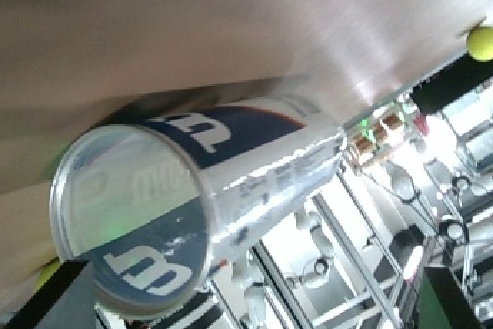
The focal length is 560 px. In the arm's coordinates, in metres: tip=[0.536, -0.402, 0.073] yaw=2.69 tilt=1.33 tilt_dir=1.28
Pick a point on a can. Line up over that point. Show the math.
Can: at (125, 188)
Where the gripper would land: (121, 69)
Error right in the image ~ -0.030 m
Error up in the image ~ -0.055 m
Image right, in the arm's axes = (cos(yaw), sin(yaw)) = (cos(2.69), sin(2.69)) = (-0.900, 0.436)
Image up, in the arm's axes = (-sin(yaw), cos(yaw)) = (-0.436, -0.900)
Move = error right * image right + error up * image up = -0.030 * (-0.900, 0.436) + (-0.055) * (-0.436, -0.900) = (0.051, 0.036) m
Target = tip + move = (0.536, -0.402) + (0.051, 0.036) = (0.587, -0.366) m
Length of the move = sqrt(0.051**2 + 0.036**2) = 0.062 m
Lined up before moving (within 0.02 m)? 0.062 >= 0.02, so no
